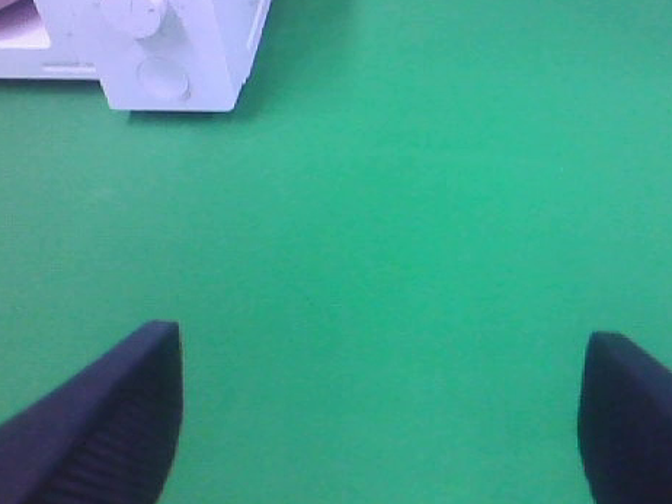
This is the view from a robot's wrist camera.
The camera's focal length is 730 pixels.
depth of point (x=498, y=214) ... 461 millimeters
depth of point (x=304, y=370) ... 403 millimeters
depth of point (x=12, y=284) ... 459 millimeters
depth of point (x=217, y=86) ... 517 millimeters
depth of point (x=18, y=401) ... 408 millimeters
